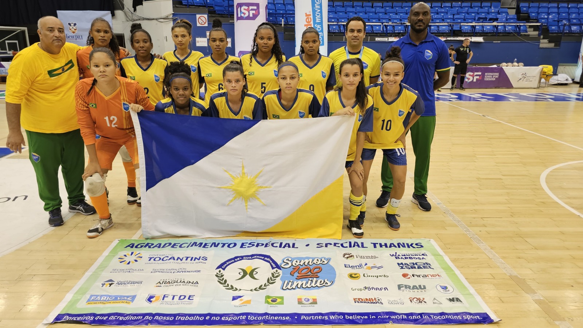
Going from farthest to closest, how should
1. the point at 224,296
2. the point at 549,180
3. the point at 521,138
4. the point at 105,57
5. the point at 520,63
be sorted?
the point at 520,63
the point at 521,138
the point at 549,180
the point at 105,57
the point at 224,296

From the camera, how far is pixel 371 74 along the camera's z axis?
3.99 meters

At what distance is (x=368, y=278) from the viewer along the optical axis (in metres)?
2.66

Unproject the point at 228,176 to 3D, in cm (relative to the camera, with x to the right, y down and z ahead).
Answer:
(-53, 11, 320)

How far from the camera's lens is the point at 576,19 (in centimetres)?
1761

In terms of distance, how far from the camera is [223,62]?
163 inches

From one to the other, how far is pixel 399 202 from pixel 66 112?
317 cm

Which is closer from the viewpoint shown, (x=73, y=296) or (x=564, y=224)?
(x=73, y=296)

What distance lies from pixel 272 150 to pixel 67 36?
47.5 ft

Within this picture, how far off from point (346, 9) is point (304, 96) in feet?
53.7

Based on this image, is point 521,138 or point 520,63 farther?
point 520,63

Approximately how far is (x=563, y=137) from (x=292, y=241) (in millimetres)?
6553

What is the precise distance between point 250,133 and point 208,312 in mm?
1430

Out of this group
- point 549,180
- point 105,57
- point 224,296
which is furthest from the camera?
point 549,180

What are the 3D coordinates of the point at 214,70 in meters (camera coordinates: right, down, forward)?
(-0.83, -1.00, 4.10)

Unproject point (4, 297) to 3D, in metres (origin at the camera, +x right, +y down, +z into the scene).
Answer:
(-1.91, 0.89, 2.53)

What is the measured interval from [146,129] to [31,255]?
53.4 inches

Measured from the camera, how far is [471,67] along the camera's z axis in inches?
573

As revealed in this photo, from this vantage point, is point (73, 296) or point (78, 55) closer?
point (73, 296)

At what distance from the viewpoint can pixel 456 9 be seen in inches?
712

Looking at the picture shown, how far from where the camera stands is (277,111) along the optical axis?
3.42 meters

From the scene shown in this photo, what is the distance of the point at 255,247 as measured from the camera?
306cm

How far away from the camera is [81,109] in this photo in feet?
10.6
